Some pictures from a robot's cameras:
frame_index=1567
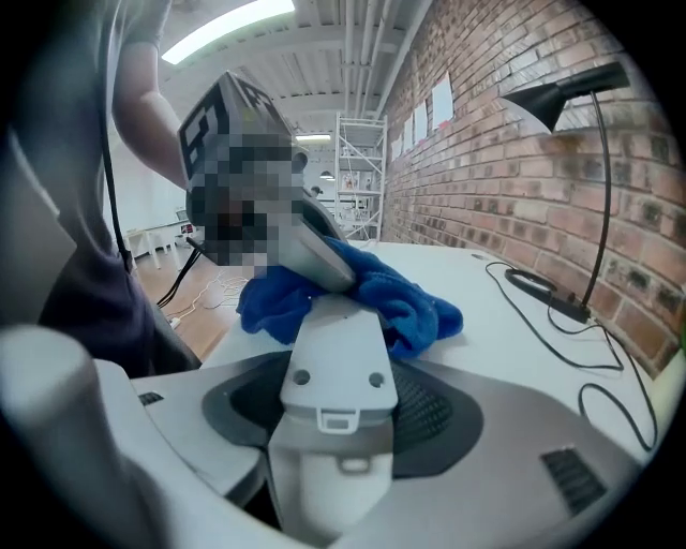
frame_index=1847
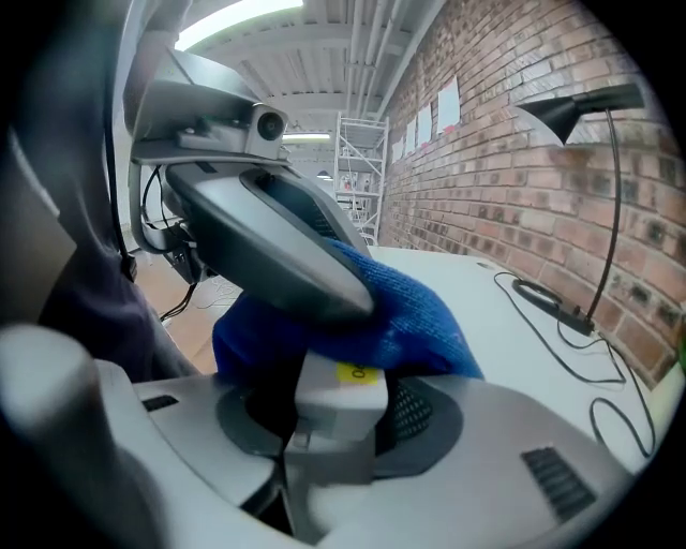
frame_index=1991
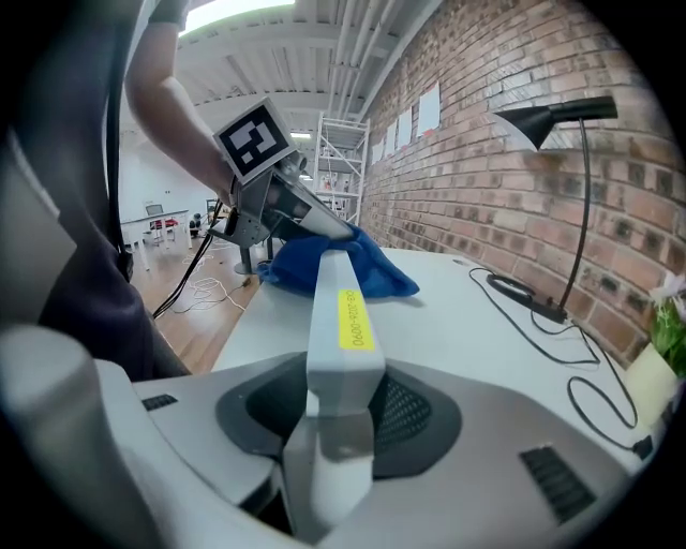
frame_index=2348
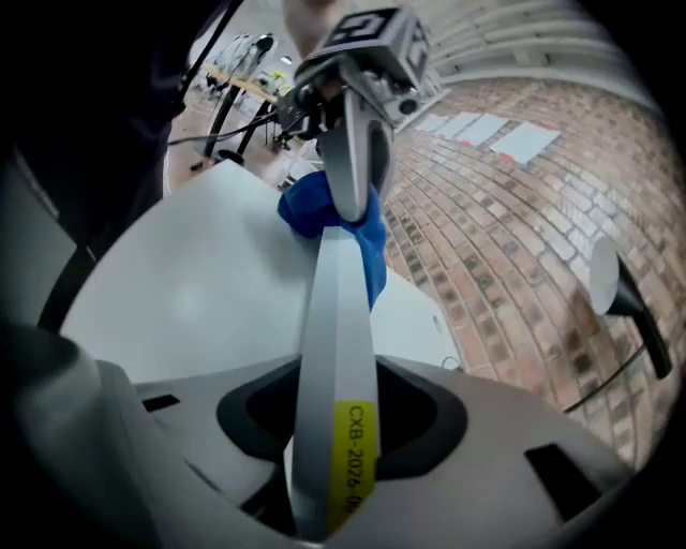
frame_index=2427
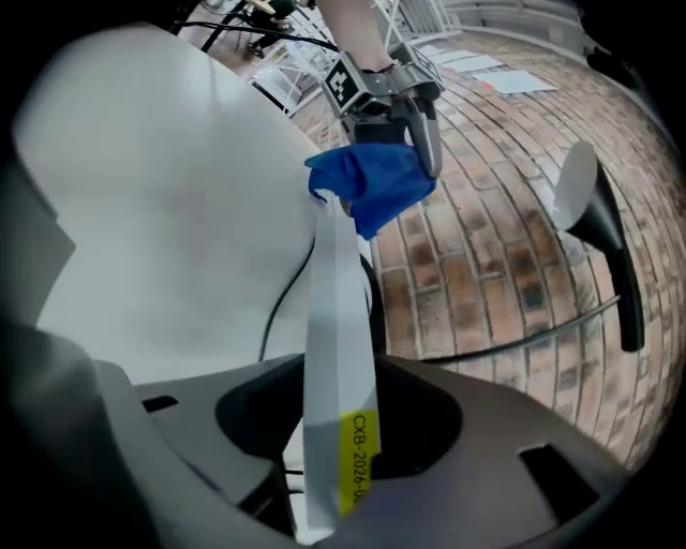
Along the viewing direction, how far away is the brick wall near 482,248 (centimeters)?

23.9 cm or so.

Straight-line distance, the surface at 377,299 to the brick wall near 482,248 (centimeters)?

roughly 22.3 cm

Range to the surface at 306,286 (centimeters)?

Its depth is about 17.3 cm.

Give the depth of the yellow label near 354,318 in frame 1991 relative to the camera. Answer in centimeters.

Roughly 10.0 cm.

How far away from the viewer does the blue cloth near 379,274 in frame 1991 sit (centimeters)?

Estimated at 21.5 cm.

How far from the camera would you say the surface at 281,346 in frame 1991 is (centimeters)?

Approximately 12.1 cm.

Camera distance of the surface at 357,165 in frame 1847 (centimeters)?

It's about 197.4 cm away.

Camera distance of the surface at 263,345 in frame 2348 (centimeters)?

Depth: 9.3 cm.

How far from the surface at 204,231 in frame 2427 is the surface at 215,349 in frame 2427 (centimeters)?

My estimate is 8.5 cm.

